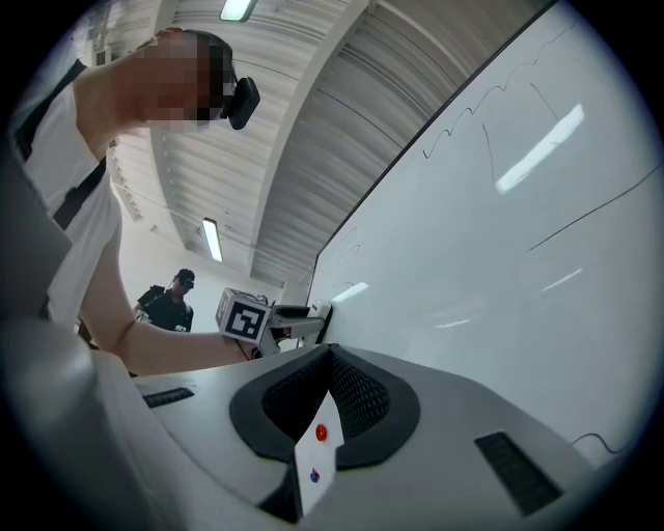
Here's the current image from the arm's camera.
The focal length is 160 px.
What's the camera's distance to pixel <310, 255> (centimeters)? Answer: 277.4 cm
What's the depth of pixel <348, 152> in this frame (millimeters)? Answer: 1338 mm
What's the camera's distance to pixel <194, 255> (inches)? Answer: 100.6 in
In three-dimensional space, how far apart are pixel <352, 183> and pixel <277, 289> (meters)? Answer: 2.727 m
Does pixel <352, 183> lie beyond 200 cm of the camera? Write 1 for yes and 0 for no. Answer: 0
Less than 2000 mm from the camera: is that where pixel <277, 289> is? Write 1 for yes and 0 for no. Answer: 0
